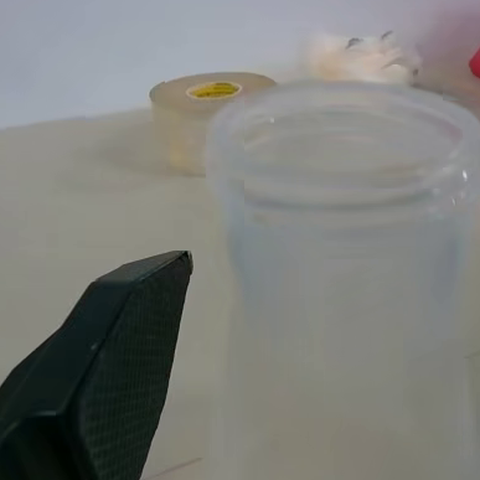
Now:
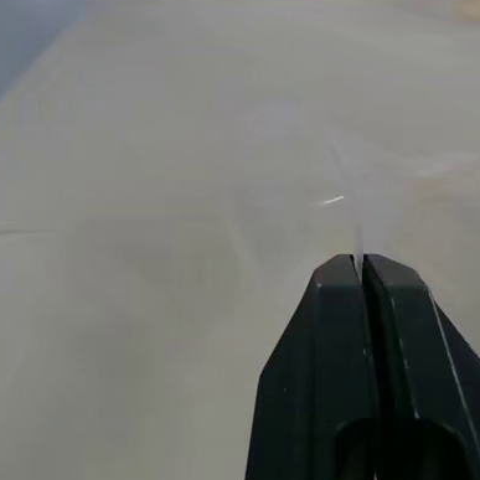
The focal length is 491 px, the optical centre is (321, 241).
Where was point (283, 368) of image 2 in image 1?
on the gripper
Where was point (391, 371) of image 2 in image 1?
on the gripper
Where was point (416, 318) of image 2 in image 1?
on the gripper
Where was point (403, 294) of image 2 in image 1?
on the gripper
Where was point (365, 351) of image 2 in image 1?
on the gripper
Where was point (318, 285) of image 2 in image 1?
on the gripper
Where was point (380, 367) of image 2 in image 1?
on the gripper
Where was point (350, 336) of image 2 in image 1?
on the gripper
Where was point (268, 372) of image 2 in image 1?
on the gripper
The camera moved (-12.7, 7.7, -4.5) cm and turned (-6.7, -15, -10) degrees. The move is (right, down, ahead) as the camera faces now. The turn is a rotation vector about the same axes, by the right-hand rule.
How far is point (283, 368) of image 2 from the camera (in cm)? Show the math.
Match in image 1: it moves with the camera, so can't triangulate
Depth by eye ≈ 6.5 cm
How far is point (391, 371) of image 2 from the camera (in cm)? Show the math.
Match in image 1: it moves with the camera, so can't triangulate
Depth by eye ≈ 6.4 cm
